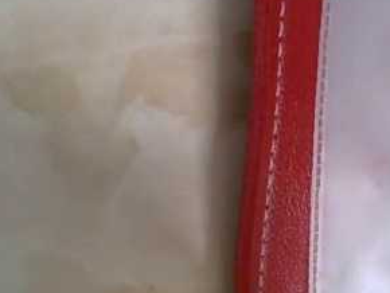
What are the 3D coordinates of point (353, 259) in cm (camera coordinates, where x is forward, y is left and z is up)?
(9.6, -2.9, -2.1)

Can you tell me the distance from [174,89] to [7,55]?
0.080ft

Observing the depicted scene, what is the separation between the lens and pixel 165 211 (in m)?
0.086

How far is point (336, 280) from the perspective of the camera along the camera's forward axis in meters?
0.095

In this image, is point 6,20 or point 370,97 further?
point 370,97

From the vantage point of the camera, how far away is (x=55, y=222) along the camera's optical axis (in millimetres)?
78

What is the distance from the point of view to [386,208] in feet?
0.323

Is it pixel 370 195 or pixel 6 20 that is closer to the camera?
pixel 6 20

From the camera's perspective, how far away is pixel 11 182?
74mm

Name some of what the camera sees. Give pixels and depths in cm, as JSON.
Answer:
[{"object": "card holder", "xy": [288, 168], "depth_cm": 8.7}]

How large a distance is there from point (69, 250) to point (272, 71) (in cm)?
4.1

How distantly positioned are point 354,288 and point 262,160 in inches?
1.30

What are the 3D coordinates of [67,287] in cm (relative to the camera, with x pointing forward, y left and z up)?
(8.0, 1.9, -2.1)

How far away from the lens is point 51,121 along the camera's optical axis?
2.98 inches

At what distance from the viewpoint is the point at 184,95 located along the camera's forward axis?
0.084m

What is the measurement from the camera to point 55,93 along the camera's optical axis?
0.248 feet

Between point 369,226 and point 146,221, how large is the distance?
0.139ft
